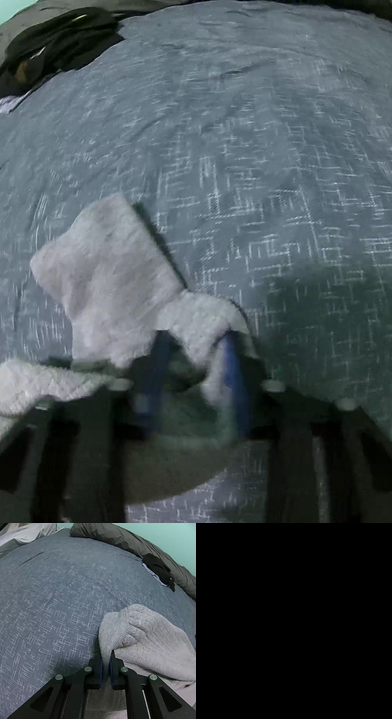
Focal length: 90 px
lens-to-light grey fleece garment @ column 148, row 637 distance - 0.148 m
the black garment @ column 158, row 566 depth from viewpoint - 0.494 m
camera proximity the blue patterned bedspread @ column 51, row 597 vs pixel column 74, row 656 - pixel column 74, row 656
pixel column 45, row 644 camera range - 0.145 m
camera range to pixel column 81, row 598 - 0.221 m
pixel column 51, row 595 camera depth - 0.200 m
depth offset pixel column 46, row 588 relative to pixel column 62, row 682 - 0.149 m
